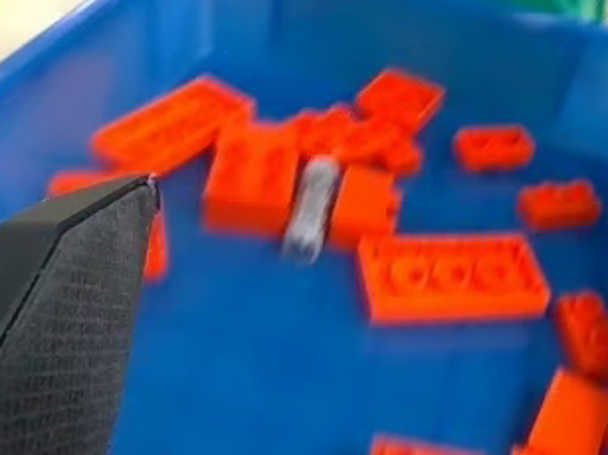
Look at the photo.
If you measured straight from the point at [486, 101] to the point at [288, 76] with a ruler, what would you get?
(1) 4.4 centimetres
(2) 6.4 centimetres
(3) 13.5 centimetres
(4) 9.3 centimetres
(4) 9.3 centimetres

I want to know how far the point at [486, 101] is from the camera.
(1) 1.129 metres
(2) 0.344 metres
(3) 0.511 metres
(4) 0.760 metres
(2) 0.344 metres

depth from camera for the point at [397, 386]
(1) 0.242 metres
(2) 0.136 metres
(1) 0.242 metres

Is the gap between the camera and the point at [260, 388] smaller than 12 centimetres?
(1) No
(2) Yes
(1) No

